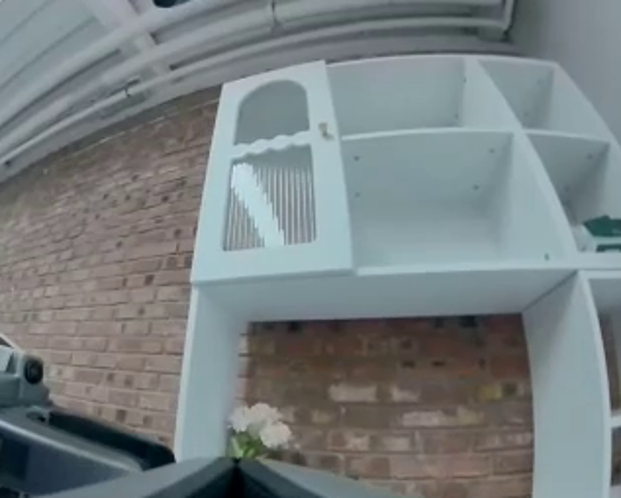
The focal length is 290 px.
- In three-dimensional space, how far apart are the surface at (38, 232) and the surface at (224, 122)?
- Estimated: 143.5cm.
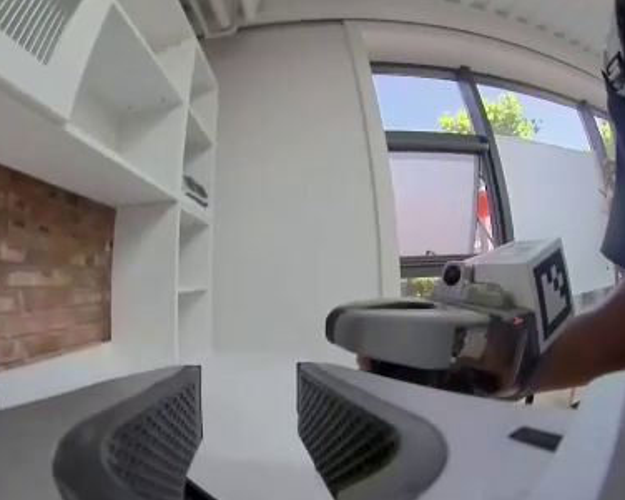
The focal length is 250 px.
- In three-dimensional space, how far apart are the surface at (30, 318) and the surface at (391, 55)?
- Estimated: 264.0cm.
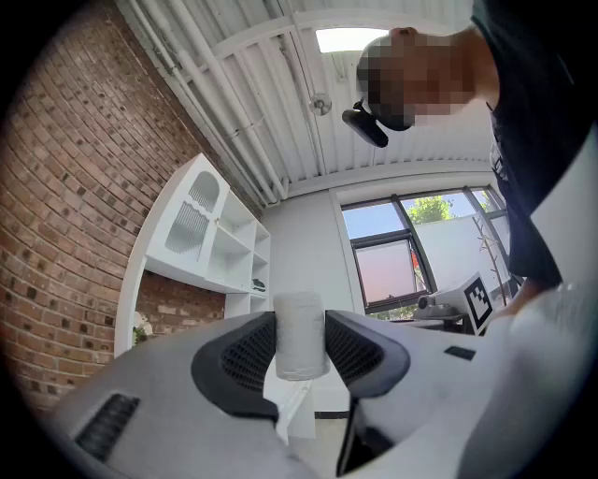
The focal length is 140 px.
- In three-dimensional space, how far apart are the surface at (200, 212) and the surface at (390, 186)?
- Estimated: 248.7cm.
